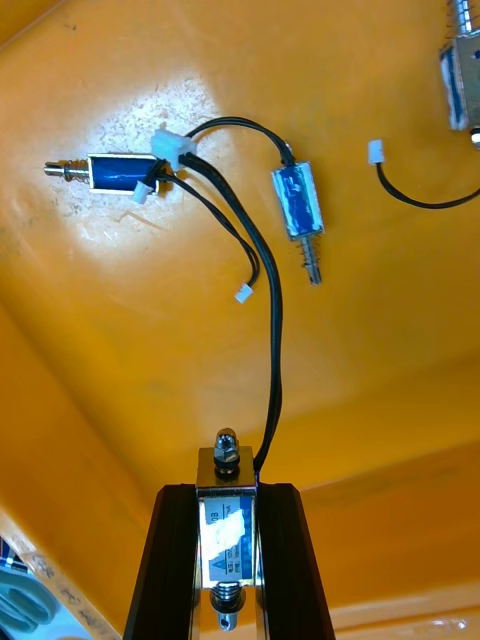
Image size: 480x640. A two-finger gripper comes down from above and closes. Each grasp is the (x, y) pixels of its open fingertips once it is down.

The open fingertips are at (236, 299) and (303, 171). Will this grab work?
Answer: Yes

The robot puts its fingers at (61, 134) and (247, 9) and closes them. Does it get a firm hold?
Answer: No

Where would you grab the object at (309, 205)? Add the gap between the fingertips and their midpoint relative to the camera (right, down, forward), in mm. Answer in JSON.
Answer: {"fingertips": [[105, 217], [291, 116]], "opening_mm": 90, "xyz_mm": [-16, -59, 164]}

